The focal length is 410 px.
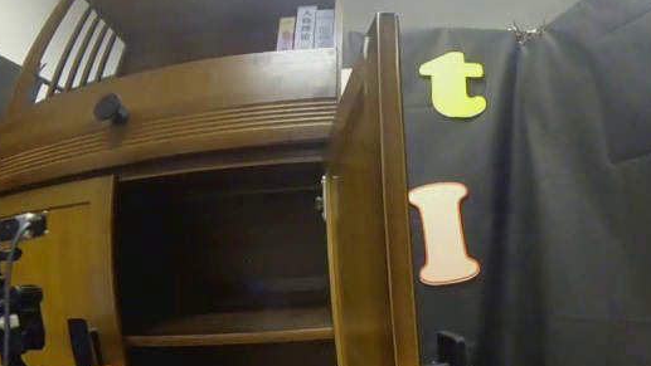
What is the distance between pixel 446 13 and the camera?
1438 mm

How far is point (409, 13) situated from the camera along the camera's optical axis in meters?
1.456

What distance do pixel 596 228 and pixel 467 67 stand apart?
0.811 metres

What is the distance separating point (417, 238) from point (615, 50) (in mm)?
801

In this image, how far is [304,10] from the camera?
82.7cm

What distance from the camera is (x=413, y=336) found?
0.529ft

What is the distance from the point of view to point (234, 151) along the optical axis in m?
0.472

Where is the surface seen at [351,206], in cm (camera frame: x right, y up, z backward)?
(1.8, -1.8, -27.6)

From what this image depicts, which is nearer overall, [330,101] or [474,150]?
[330,101]

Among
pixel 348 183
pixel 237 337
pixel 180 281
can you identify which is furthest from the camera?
pixel 180 281

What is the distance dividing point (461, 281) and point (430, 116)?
0.592 m

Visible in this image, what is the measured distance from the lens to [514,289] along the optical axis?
3.289 ft

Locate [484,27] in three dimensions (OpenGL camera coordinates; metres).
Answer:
(0.556, 0.725, -1.398)

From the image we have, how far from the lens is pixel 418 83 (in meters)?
1.295

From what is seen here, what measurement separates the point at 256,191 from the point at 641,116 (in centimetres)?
79.3

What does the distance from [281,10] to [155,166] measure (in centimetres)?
61.0

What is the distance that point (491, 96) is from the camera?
1.244m

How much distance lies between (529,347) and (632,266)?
43.0cm

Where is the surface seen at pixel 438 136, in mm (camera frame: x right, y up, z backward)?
(340, 172, -1216)

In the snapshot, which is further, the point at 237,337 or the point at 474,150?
the point at 474,150

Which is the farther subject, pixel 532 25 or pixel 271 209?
pixel 532 25

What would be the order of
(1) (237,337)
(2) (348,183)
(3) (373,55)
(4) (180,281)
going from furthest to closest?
(4) (180,281) > (1) (237,337) > (2) (348,183) > (3) (373,55)

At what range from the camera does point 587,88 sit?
84.9cm
